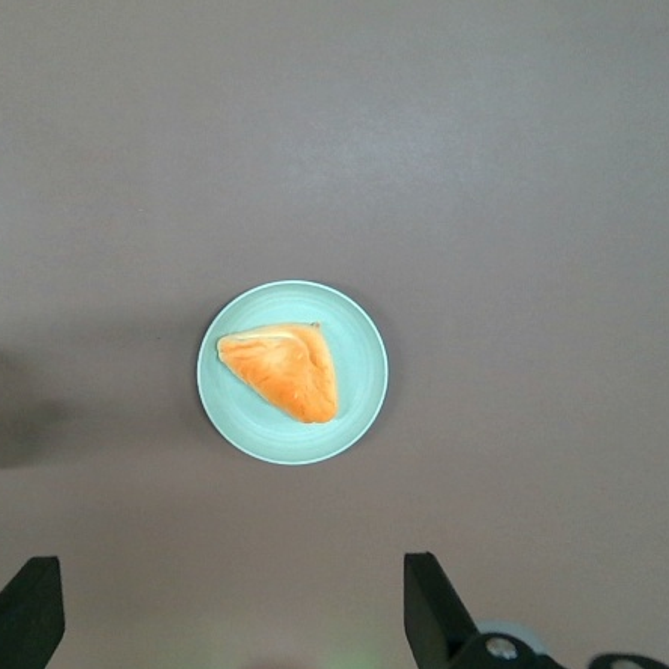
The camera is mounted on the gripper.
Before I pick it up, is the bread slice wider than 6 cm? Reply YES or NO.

YES.

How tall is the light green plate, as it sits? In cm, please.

I'd say 1.6 cm.

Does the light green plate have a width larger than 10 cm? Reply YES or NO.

YES.

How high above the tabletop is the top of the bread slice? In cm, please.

Its top is 4.3 cm up.

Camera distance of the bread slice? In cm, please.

59.2 cm, roughly.

